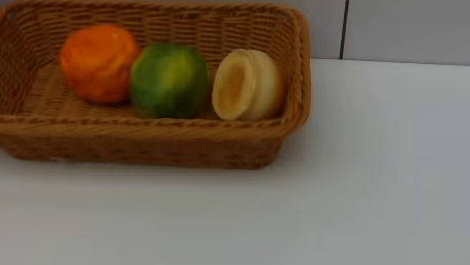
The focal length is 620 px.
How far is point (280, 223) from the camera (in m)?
0.507
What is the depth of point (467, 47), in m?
0.640
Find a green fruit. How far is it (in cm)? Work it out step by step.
Location: (168, 74)
Endpoints: (130, 80), (208, 80)
Span in the image = 208 − 130 = 78 px
Real span ≈ 6.7 cm
Depth = focal length × real span / span in the image = 620 × 6.7 / 78 = 53.3 cm
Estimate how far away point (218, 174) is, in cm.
54.5
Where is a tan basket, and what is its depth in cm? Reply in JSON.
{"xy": [14, 98], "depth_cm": 58.1}
